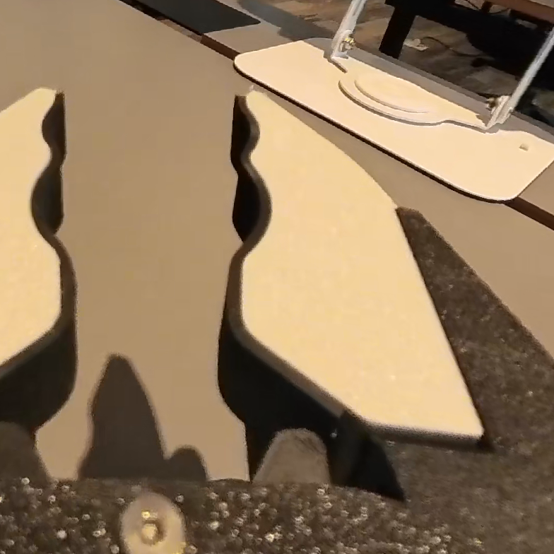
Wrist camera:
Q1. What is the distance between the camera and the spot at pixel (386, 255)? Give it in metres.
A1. Approx. 0.088 m

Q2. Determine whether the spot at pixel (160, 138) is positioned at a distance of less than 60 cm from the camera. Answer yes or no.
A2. Yes

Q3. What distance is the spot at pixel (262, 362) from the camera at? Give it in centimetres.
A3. Approx. 7.4 cm

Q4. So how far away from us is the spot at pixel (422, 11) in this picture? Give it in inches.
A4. Approx. 65.7 in

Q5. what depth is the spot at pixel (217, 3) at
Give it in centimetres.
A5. Approx. 56.2 cm

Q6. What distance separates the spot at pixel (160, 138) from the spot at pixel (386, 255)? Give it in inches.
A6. Approx. 10.8 in

